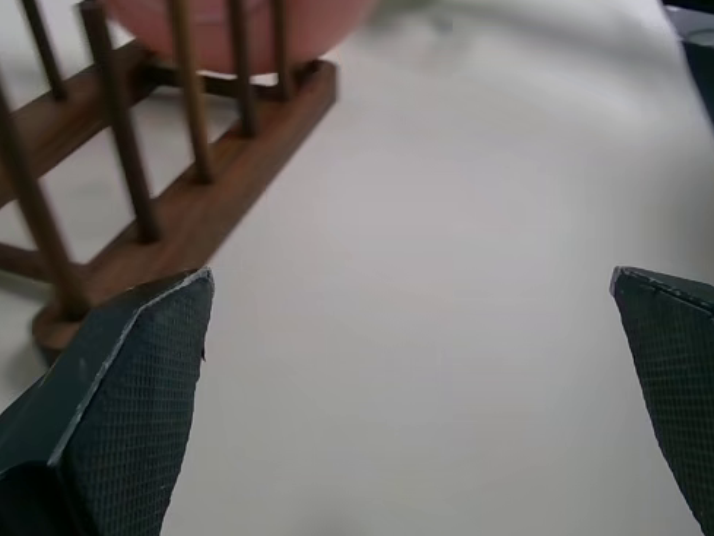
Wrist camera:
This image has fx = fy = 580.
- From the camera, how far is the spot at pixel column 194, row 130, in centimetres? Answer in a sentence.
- The camera is separated from the spot at pixel column 194, row 130 by 19.8 centimetres.
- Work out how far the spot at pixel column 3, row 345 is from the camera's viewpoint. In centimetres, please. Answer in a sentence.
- Along the camera's viewing axis, the spot at pixel column 3, row 345 is 17.9 centimetres out.
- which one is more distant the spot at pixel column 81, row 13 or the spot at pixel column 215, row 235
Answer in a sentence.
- Of the spot at pixel column 81, row 13 and the spot at pixel column 215, row 235, the one sitting further away is the spot at pixel column 215, row 235.
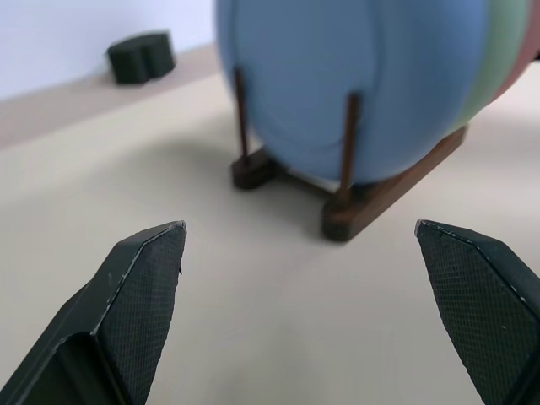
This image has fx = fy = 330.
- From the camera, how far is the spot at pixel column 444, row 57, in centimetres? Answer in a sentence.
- The camera is separated from the spot at pixel column 444, row 57 by 14.5 centimetres.
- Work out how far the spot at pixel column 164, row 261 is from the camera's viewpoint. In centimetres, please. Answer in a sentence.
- Along the camera's viewing axis, the spot at pixel column 164, row 261 is 8.5 centimetres out.
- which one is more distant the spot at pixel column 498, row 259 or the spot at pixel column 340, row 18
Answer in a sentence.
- Of the spot at pixel column 498, row 259 and the spot at pixel column 340, row 18, the one sitting further away is the spot at pixel column 340, row 18.
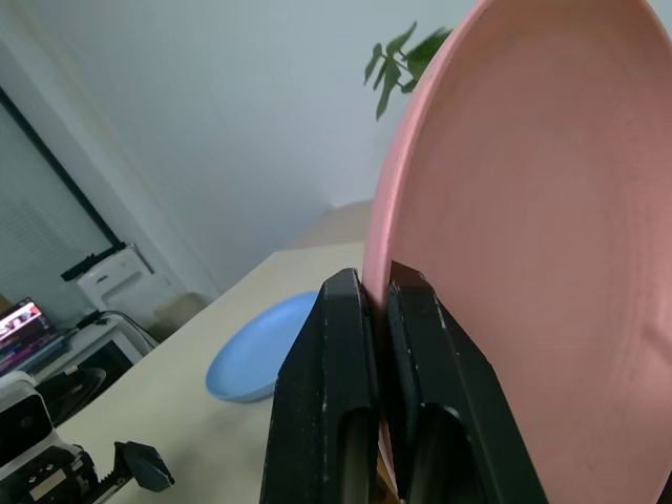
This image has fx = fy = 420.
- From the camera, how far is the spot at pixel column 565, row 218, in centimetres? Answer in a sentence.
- The camera is separated from the spot at pixel column 565, row 218 by 15.7 centimetres.
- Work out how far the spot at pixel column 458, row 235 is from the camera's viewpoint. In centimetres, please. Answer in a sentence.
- Along the camera's viewing axis, the spot at pixel column 458, row 235 is 11.8 centimetres out.
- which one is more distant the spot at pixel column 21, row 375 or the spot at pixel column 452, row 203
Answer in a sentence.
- Of the spot at pixel column 21, row 375 and the spot at pixel column 452, row 203, the one sitting further away is the spot at pixel column 21, row 375.
